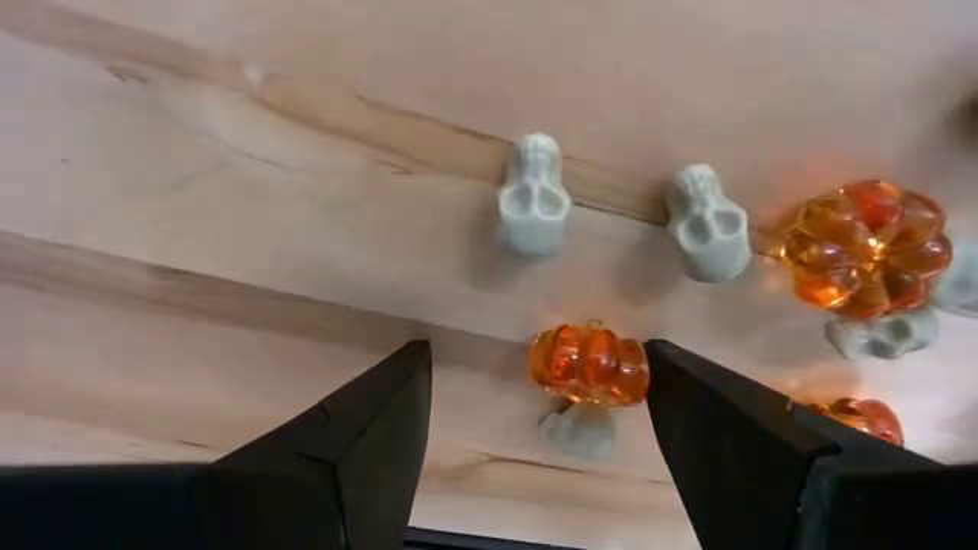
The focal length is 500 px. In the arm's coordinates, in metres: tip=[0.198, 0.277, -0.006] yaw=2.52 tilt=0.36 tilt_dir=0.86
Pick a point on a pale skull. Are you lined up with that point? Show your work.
Pale skull: pixel (578, 431)
Going straight down, the gripper lands at: (546, 358)
Gap right in the image: about 0.008 m
Gap up in the image: about -0.020 m
Image right, in the arm's axes = (cos(yaw), sin(yaw)) = (cos(2.52), sin(2.52)) = (-0.813, 0.582)
Image up, in the arm's axes = (-sin(yaw), cos(yaw)) = (-0.582, -0.813)
Move = gap right * image right + gap up * image up = 0.008 * (-0.813, 0.582) + (-0.020) * (-0.582, -0.813) = (0.005, 0.021) m
New position = tip + move = (0.198, 0.277) + (0.005, 0.021) = (0.203, 0.298) m
Distance to move = sqrt(0.005^2 + 0.021^2) = 0.022 m
Lined up (within 0.02 m)? 0.022 >= 0.02, so no
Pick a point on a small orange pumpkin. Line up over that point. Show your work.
Small orange pumpkin: pixel (589, 364)
Going straight down, the gripper lands at: (546, 358)
Gap right in the image: about 0.007 m
Gap up in the image: about 0.010 m
Image right, in the arm's axes = (cos(yaw), sin(yaw)) = (cos(2.52), sin(2.52)) = (-0.813, 0.582)
Image up, in the arm's axes = (-sin(yaw), cos(yaw)) = (-0.582, -0.813)
Move = gap right * image right + gap up * image up = 0.007 * (-0.813, 0.582) + 0.010 * (-0.582, -0.813) = (-0.012, -0.004) m
New position = tip + move = (0.198, 0.277) + (-0.012, -0.004) = (0.186, 0.273) m
Distance to move = sqrt((-0.012)^2 + (-0.004)^2) = 0.013 m
Already lined up (within 0.02 m)? 0.013 < 0.02, so yes
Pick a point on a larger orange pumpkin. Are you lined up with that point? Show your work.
Larger orange pumpkin: pixel (865, 243)
Going straight down, the gripper lands at: (546, 358)
Gap right in the image: about 0.047 m
Gap up in the image: about 0.040 m
Image right, in the arm's axes = (cos(yaw), sin(yaw)) = (cos(2.52), sin(2.52)) = (-0.813, 0.582)
Image up, in the arm's axes = (-sin(yaw), cos(yaw)) = (-0.582, -0.813)
Move = gap right * image right + gap up * image up = 0.047 * (-0.813, 0.582) + 0.040 * (-0.582, -0.813) = (-0.061, -0.005) m
New position = tip + move = (0.198, 0.277) + (-0.061, -0.005) = (0.137, 0.272) m
Distance to move = sqrt((-0.061)^2 + (-0.005)^2) = 0.061 m
Lined up (within 0.02 m)? 0.061 >= 0.02, so no
